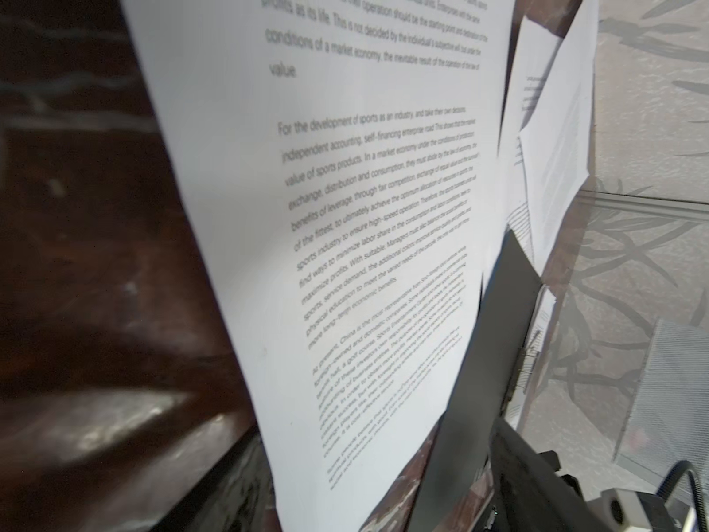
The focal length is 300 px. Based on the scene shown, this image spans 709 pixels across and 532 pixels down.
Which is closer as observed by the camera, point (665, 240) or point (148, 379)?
point (148, 379)

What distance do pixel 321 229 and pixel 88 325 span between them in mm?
65

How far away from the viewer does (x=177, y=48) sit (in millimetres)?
68

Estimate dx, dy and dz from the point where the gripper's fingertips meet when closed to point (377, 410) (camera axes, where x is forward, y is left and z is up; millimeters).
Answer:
(77, -6, -27)

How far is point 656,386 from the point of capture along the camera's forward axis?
68.1 cm

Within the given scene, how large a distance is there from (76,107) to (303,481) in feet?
0.476

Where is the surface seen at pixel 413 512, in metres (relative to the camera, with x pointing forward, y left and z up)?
(0.257, -0.052, -0.200)

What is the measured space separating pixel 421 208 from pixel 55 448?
144 mm

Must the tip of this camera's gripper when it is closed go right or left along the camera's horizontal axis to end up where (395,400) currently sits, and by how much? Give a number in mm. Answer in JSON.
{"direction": "right", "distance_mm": 19}

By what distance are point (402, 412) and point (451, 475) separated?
19.8 cm

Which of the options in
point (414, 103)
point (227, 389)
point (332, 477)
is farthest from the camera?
point (332, 477)

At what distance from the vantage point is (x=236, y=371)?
0.324ft

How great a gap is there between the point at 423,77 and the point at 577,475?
1062 mm

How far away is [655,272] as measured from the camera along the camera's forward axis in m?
0.710

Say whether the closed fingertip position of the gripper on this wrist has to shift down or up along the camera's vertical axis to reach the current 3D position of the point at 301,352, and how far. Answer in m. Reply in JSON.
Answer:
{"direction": "up", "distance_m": 0.019}

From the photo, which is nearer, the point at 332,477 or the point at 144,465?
the point at 144,465

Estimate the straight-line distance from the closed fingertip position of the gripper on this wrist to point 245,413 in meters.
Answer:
0.046

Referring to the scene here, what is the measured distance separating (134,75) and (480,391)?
0.368m

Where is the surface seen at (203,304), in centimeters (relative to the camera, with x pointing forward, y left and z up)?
(8.6, 4.1, -1.0)

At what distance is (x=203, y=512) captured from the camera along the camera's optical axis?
0.210 ft

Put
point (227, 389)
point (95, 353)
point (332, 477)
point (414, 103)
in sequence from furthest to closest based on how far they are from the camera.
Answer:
point (332, 477) > point (414, 103) > point (227, 389) > point (95, 353)

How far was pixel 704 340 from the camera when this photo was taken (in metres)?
0.634

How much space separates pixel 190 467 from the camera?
0.096 metres

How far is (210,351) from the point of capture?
0.299 feet

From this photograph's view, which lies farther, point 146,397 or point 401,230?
point 401,230

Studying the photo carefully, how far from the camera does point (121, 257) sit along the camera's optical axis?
71 mm

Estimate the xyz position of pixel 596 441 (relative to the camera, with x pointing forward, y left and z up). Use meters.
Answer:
(0.750, -0.655, -0.443)
